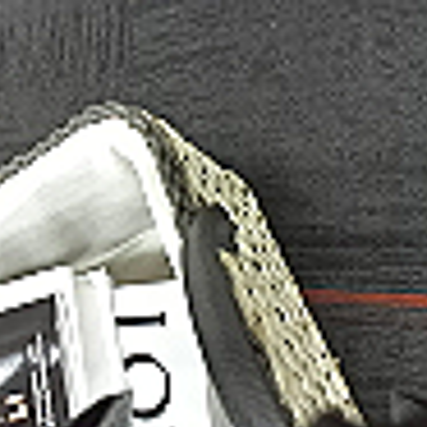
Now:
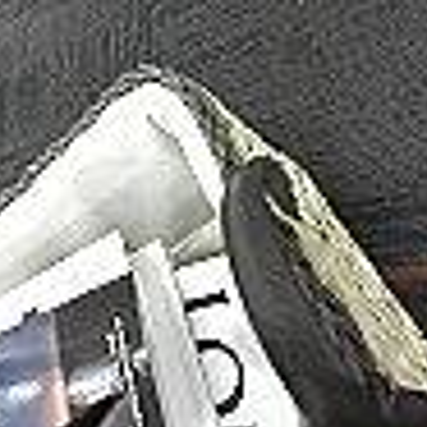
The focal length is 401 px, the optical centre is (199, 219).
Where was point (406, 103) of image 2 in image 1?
[348, 144]
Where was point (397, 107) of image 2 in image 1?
[340, 146]
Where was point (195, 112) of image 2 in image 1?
[156, 156]
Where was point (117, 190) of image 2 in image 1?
[75, 203]
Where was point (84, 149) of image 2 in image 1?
[48, 167]
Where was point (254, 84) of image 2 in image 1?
[219, 97]
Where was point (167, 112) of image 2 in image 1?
[130, 149]
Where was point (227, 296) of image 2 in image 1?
[166, 319]
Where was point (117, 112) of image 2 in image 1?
[82, 139]
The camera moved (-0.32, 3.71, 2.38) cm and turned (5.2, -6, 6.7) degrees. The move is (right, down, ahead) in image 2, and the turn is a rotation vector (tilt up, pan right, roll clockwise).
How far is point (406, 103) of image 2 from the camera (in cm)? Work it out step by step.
In image 1: (348, 144)
Lens distortion: small
With the camera's turn undone = (348, 144) rotated by (-5.2, 6, -6.7) degrees = (387, 159)
Disparity in y = 159 - 103 = 56 px
Pixels from centre = 159 - 219 = -60 px
Depth = (focal length * move down - pixels from centre * move ahead) / disparity = (401 * 3.71 - (-60) * 2.38) / 56 = (1487.71 - (-142.8)) / 56 = 1630.51 / 56 = 29.1 cm
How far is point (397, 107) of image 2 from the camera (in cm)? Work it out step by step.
In image 1: (340, 146)
Lens distortion: small
With the camera's turn undone = (340, 146) rotated by (-5.2, 6, -6.7) degrees = (379, 162)
Disparity in y = 162 - 107 = 55 px
Pixels from centre = 162 - 219 = -57 px
Depth = (focal length * move down - pixels from centre * move ahead) / disparity = (401 * 3.71 - (-57) * 2.38) / 55 = (1487.71 - (-135.66)) / 55 = 1623.37 / 55 = 29.5 cm
